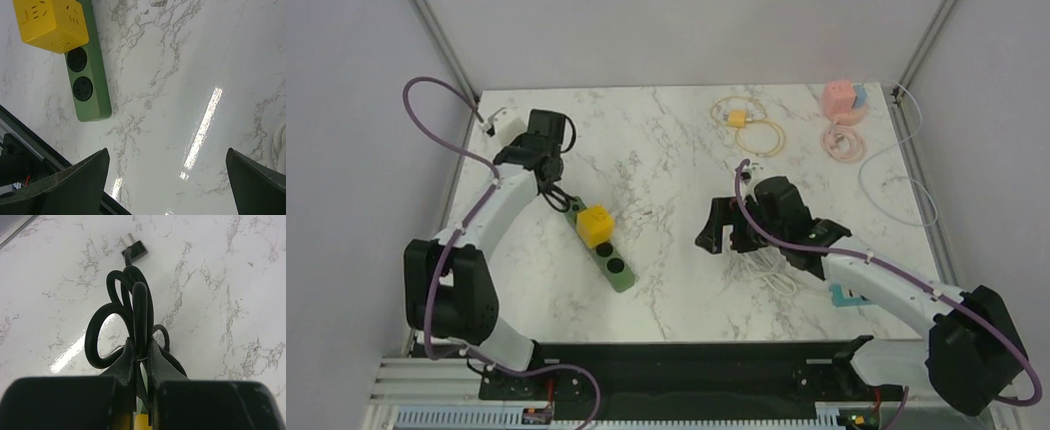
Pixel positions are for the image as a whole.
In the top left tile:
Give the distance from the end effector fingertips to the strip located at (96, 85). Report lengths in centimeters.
about 20.9 cm
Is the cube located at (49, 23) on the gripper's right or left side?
left
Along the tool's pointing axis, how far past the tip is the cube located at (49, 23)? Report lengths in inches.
about 7.3 in
